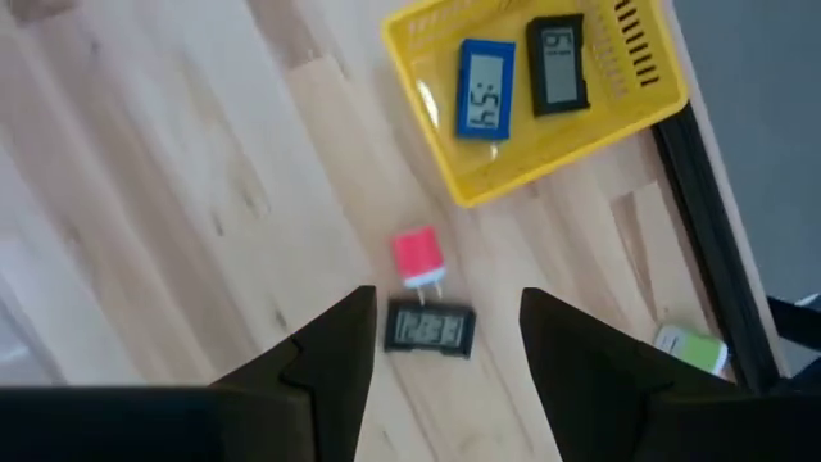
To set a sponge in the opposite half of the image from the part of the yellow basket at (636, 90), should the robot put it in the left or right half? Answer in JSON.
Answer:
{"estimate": "left"}
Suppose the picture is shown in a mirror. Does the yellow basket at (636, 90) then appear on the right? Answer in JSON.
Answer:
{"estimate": "no"}
